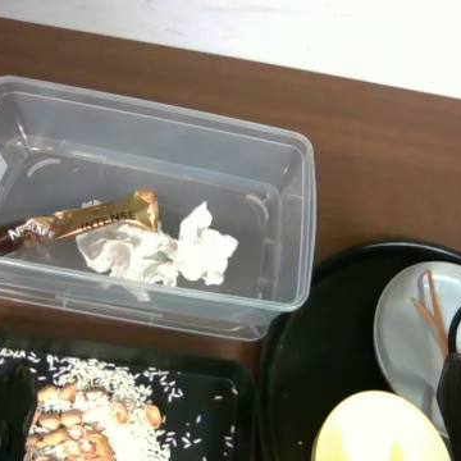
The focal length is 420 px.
gripper tip distance to the wrapper at pixel [87, 222] (metres): 0.347
